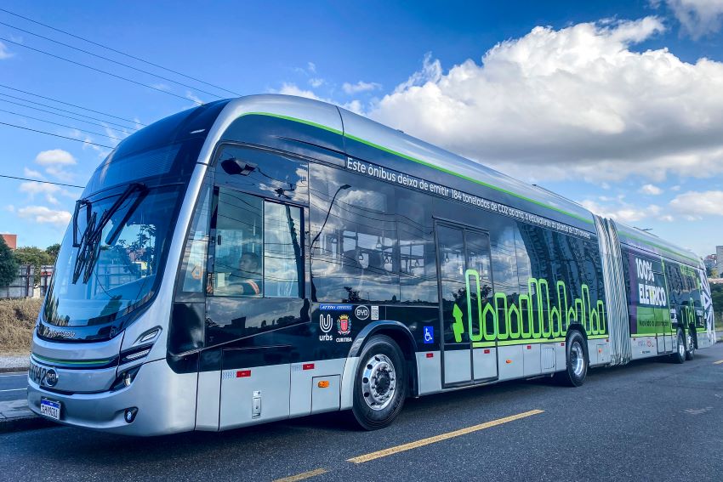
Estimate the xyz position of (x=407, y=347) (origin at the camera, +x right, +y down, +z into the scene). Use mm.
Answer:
(579, 1328, 7199)

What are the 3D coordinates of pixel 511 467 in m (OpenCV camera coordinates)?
(1.37, 2.07, 5.27)

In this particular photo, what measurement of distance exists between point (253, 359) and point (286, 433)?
5.49ft

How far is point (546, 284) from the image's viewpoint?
35.1ft

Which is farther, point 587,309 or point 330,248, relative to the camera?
point 587,309

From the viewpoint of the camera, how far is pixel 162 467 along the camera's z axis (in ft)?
16.9

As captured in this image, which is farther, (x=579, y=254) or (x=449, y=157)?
(x=579, y=254)

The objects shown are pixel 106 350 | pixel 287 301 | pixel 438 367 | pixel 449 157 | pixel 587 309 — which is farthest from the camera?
pixel 587 309

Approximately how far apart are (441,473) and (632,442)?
2682 millimetres

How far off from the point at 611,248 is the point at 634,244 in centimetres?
193

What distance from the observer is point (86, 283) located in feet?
17.9

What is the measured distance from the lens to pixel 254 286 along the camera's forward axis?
5.50m

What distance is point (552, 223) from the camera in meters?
11.5

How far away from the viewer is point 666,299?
1669 cm

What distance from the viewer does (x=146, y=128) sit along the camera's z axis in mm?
6363

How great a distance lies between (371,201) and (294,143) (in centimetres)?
134

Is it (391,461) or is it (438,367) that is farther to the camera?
(438,367)

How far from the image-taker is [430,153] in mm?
8453

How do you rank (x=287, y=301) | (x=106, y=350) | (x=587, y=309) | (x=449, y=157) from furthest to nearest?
(x=587, y=309) > (x=449, y=157) > (x=287, y=301) > (x=106, y=350)

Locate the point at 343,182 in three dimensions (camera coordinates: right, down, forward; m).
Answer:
(-0.21, -0.68, 6.68)

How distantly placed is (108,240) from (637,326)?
13.1 m

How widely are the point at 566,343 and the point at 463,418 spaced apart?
438cm

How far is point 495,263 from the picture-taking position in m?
9.22
